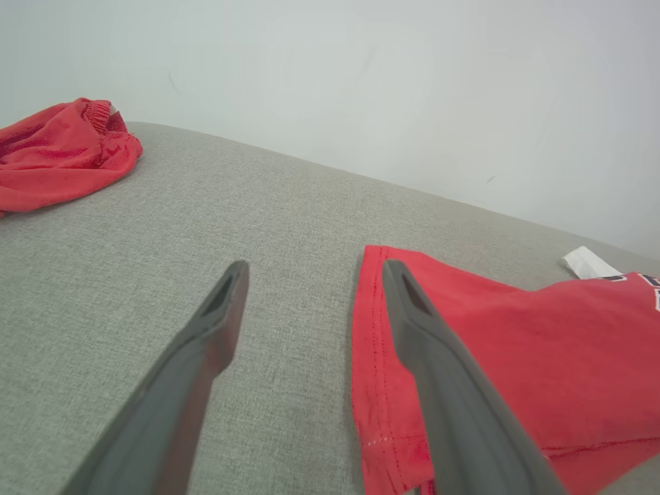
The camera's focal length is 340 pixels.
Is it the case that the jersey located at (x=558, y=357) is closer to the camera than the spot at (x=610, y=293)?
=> yes
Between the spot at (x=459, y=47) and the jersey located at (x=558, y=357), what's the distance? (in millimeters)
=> about 487 mm
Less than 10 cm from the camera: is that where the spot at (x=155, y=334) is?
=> no
